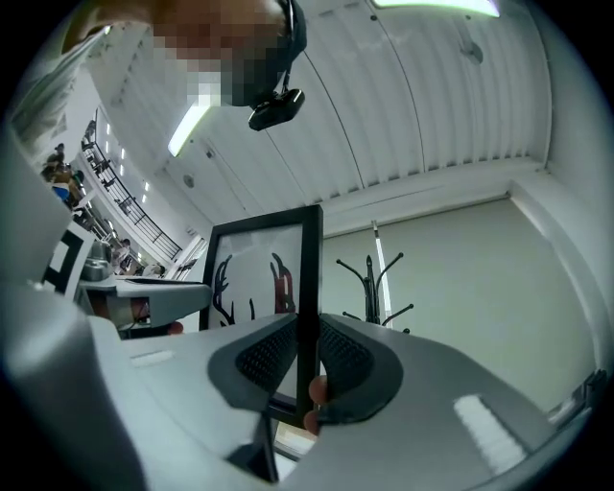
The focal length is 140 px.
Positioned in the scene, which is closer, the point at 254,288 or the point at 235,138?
the point at 254,288

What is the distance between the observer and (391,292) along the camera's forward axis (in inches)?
40.32

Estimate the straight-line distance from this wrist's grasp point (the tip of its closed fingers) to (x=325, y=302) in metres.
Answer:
1.21

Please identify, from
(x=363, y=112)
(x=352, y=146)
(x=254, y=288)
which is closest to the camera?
(x=254, y=288)

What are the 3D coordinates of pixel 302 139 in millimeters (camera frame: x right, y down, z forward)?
(-80, -1027, 1249)

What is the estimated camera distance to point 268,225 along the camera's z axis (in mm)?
145

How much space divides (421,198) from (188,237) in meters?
6.46

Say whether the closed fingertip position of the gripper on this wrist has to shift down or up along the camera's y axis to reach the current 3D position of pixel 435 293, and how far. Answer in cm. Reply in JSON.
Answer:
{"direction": "down", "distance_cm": 31.8}

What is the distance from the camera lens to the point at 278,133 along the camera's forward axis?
4.053 ft

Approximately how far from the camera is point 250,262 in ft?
0.45

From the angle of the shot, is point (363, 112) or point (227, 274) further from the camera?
point (363, 112)

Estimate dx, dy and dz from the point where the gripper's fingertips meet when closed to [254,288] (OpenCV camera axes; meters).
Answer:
(-0.047, -0.010, 0.024)

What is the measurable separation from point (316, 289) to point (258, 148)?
1.76 m

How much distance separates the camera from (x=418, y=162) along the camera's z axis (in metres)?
1.14

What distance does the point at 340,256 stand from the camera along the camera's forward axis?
1499 millimetres

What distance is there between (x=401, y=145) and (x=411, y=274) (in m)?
1.19

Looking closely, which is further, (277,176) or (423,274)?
(277,176)

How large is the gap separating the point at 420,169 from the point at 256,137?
1742 mm

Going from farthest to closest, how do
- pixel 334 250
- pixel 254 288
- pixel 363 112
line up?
1. pixel 334 250
2. pixel 363 112
3. pixel 254 288

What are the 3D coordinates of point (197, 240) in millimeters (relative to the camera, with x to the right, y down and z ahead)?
(-4122, -123, 4475)

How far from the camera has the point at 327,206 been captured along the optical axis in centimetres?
168.2

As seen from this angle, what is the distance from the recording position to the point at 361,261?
1.34 meters

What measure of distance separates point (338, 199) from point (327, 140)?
668 millimetres

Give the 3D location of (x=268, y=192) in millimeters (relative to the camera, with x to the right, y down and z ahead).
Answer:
(-553, -666, 1780)

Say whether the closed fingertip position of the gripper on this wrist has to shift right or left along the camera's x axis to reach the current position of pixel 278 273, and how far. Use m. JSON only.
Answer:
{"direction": "left", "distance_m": 0.022}

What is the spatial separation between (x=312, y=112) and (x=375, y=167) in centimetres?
80.7

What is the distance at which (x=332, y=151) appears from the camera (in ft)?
4.22
